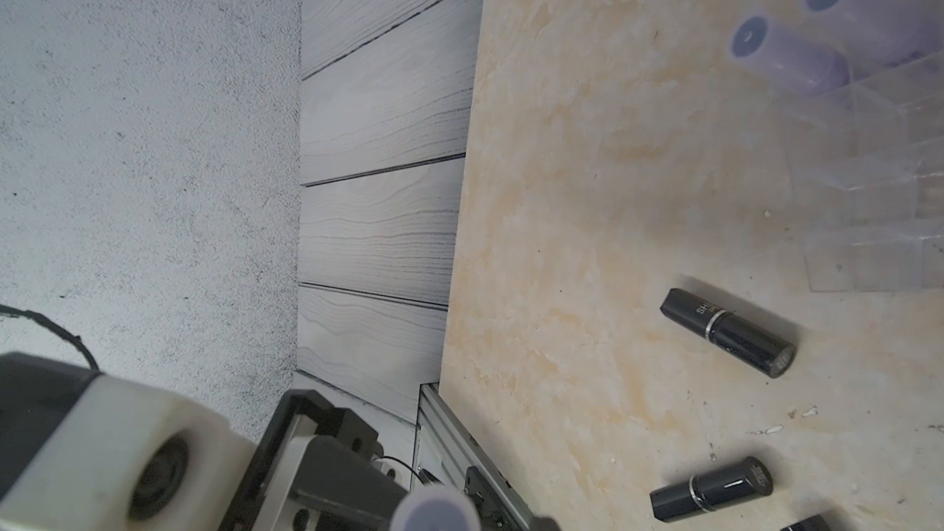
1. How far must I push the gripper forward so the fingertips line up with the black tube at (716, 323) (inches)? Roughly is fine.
6
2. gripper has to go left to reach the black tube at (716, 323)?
No.
